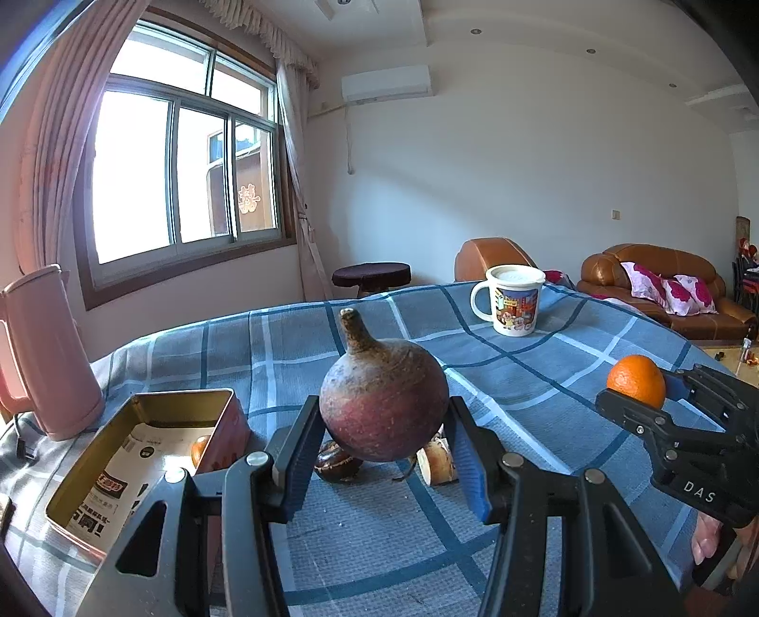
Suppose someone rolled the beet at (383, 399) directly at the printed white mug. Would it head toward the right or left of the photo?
right

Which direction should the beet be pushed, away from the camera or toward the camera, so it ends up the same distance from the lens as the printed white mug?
away from the camera

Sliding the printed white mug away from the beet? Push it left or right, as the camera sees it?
right

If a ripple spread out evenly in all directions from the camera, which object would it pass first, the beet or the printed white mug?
the beet

